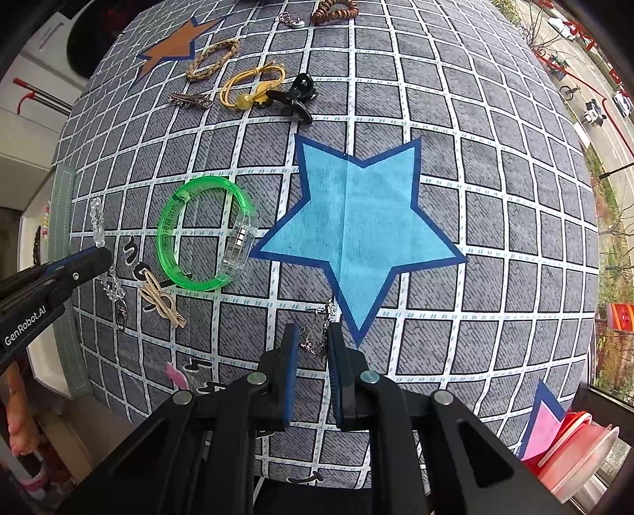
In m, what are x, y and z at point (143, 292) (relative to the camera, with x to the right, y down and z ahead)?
(-0.144, 0.019, 0.175)

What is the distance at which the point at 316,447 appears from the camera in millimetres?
156

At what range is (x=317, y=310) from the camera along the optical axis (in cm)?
15.8

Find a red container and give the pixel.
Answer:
(575,444)

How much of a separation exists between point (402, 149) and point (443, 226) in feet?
0.20

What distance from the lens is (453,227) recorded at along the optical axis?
0.15m

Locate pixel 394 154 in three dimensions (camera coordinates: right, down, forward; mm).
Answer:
(60, -83, 153)

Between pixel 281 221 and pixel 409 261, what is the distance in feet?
0.29

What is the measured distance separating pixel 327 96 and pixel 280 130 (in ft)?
0.16

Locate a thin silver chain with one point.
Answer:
(311,344)

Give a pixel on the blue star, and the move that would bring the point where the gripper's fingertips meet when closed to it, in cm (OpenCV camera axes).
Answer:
(357, 222), offset (2.9, -6.8, 2.7)

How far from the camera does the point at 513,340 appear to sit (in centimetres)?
13.9

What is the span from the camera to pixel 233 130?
0.17 meters

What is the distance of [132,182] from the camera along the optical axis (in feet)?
0.59

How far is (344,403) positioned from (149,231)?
19.8 cm

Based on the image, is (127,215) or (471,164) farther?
(127,215)

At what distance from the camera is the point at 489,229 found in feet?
0.47

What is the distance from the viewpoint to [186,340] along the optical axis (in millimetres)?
170
